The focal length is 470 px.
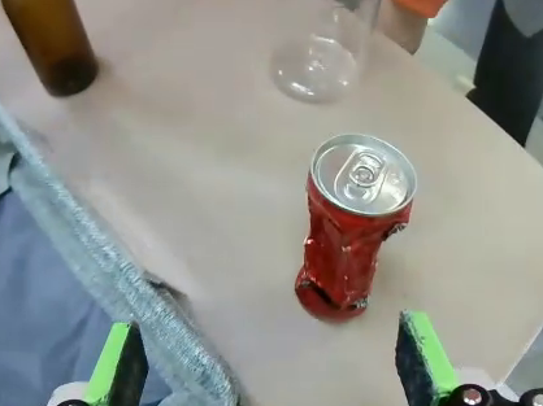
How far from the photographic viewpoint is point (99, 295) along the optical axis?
296 millimetres

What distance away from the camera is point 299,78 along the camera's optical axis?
38.3cm

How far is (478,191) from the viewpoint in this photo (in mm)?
356

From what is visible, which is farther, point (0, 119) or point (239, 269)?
point (239, 269)

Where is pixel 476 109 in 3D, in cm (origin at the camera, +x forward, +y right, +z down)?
(39.3, 18.5, -8.4)

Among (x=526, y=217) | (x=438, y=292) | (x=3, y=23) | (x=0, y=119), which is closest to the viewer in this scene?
(x=0, y=119)

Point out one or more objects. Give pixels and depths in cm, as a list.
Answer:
- red can (353,226): 21.3 cm

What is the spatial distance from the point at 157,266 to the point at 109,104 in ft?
0.500

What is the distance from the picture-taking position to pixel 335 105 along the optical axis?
385 millimetres

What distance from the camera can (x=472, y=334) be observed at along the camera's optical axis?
306 mm

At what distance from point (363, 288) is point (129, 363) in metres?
0.176

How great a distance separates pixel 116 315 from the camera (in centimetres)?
29.1

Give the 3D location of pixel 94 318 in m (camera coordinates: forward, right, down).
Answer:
(0.291, -0.118, 0.077)

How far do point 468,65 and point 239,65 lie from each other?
150.4 cm

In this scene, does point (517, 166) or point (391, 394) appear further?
point (517, 166)

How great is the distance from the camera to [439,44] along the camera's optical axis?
5.466 ft

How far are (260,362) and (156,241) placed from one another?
111mm

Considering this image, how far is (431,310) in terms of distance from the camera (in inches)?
12.30
